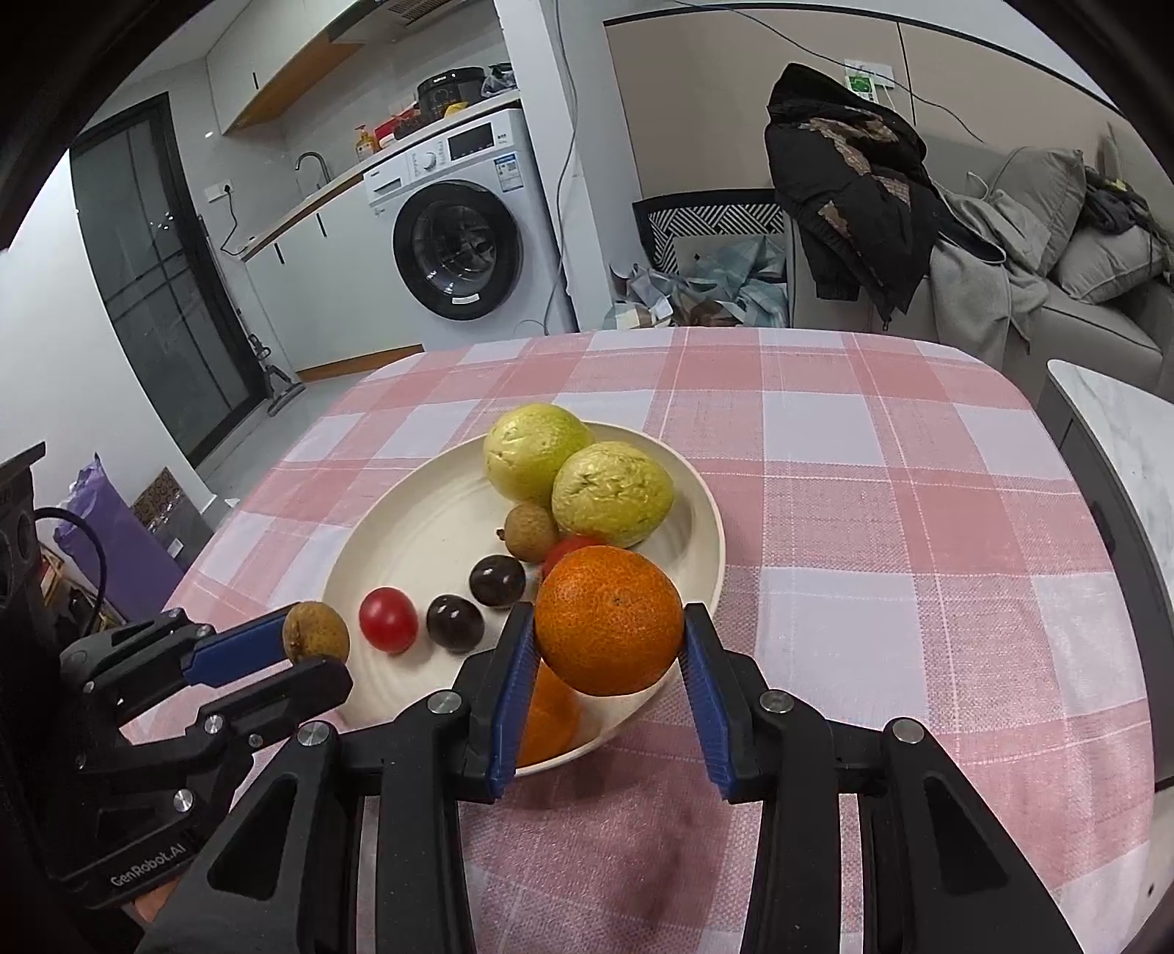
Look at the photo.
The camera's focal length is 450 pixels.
Q1. Quick check: width of the orange at 609,617?
[A] 60 millimeters
[B] 37 millimeters
A1. B

Q2. Can you tell me which is farther away, the cream plate or the washing machine?
[A] the cream plate
[B] the washing machine
A2. B

Q3. How far do you reckon the washing machine at 458,200 is from the red tomato at 389,621?
[A] 1341 millimeters
[B] 890 millimeters
[C] 2020 millimeters
[D] 591 millimeters
A3. A

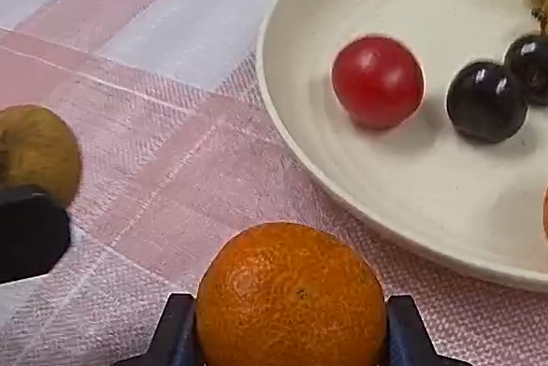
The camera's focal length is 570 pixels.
Q4. Quick check: width of the red tomato at 374,78?
[A] 27 millimeters
[B] 48 millimeters
[C] 86 millimeters
A4. A

Q5. Can you tell me which is farther away, the orange at 291,314 or the red tomato at 374,78?
[A] the red tomato
[B] the orange
A5. A

Q6. How far do you reckon the orange at 291,314 is from the red tomato at 374,78?
[A] 23 millimeters
[B] 37 millimeters
[C] 91 millimeters
[D] 58 millimeters
A6. C

